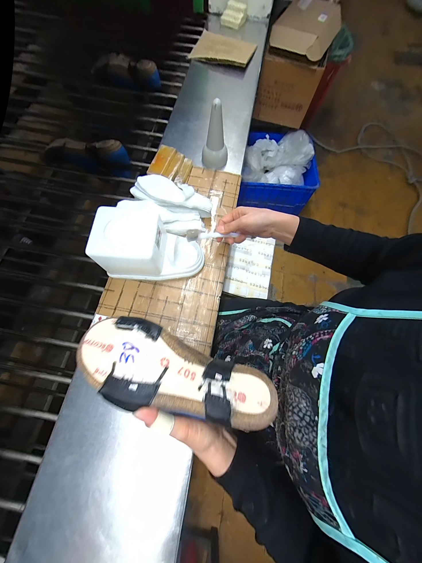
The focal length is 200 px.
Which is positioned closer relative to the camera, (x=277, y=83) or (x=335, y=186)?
(x=277, y=83)

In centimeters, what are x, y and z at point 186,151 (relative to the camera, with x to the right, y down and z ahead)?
(-6.7, -35.3, 54.2)

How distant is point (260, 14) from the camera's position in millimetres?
788

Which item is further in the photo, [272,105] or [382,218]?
[382,218]

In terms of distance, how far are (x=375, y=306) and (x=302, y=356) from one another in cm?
8.8

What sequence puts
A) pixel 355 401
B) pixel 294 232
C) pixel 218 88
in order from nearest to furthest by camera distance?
pixel 355 401 < pixel 294 232 < pixel 218 88

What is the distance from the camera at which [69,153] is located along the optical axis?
51.8 cm

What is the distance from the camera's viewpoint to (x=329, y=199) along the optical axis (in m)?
1.532

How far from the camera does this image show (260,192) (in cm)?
118.1

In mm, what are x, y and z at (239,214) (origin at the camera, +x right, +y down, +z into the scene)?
(55, -129, 382)

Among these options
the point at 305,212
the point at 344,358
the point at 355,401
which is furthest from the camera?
the point at 305,212

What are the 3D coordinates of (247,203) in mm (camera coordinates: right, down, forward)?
(229, -487, 1252)

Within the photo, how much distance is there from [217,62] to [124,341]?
93.2 centimetres

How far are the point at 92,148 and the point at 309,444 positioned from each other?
0.711 meters

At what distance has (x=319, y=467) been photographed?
0.551 ft

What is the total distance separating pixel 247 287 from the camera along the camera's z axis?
0.681 m

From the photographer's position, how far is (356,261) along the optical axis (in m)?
0.344

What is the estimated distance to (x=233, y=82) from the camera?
660 mm

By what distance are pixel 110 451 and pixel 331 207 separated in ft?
5.947

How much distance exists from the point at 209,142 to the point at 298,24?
116.2 centimetres

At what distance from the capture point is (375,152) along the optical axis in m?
1.806

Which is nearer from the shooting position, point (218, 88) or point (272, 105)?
point (218, 88)

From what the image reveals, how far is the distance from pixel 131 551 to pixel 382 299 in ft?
1.593
